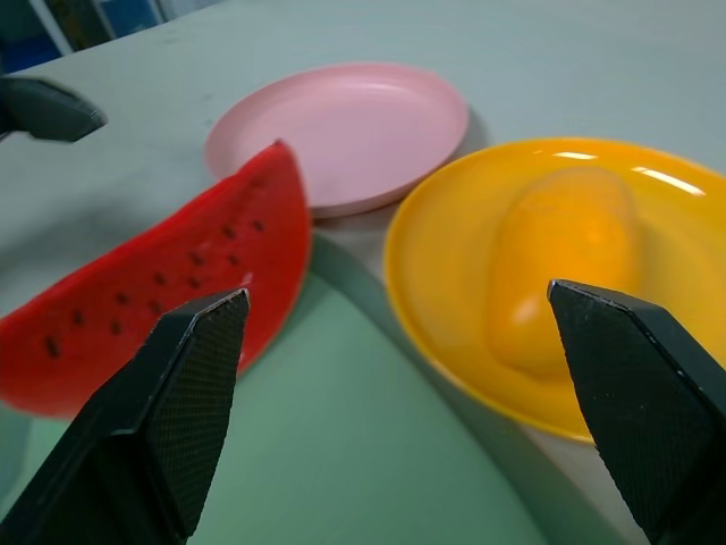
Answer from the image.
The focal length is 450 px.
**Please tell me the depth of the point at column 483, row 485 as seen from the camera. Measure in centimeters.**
About 17.4 cm

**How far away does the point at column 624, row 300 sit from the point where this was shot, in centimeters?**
About 8.1 cm

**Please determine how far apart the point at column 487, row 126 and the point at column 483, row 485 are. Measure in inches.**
About 10.2 in

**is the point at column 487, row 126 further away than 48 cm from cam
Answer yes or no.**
No

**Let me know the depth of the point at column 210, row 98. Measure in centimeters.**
About 44.4 cm

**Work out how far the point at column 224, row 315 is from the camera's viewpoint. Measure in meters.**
About 0.087 m

